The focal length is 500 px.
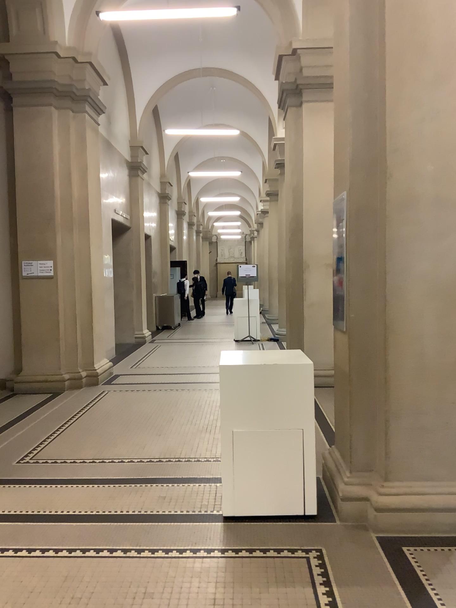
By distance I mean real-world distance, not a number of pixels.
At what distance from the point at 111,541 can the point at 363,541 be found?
1.46 m

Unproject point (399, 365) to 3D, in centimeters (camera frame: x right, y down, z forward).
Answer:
(106, 42, 310)

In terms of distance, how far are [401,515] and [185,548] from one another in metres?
1.29

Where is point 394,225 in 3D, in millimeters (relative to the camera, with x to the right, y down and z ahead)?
(1020, -437, 3078)

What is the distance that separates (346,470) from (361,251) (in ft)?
4.64

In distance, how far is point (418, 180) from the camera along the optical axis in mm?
3000

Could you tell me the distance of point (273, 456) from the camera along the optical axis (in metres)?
3.19

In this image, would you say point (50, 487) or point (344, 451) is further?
point (50, 487)

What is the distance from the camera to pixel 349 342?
10.9 ft

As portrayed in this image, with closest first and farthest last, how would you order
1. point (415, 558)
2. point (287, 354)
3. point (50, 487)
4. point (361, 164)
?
point (415, 558) → point (361, 164) → point (287, 354) → point (50, 487)

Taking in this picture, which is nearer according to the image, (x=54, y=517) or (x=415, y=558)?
(x=415, y=558)

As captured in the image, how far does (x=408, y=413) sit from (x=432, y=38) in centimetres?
224

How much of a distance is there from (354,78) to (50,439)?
399 cm

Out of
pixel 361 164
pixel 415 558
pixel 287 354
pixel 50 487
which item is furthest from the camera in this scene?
pixel 50 487

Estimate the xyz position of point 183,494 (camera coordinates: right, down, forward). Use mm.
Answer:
(-310, 1382, 3547)

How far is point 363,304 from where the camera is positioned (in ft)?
10.6

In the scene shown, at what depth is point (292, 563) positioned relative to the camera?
8.87 ft

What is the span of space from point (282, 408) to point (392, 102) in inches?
77.6

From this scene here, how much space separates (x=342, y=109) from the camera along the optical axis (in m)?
3.18

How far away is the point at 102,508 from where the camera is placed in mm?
3367

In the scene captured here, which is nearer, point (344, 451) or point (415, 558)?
point (415, 558)

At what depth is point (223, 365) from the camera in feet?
10.8

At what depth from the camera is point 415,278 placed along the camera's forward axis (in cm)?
304
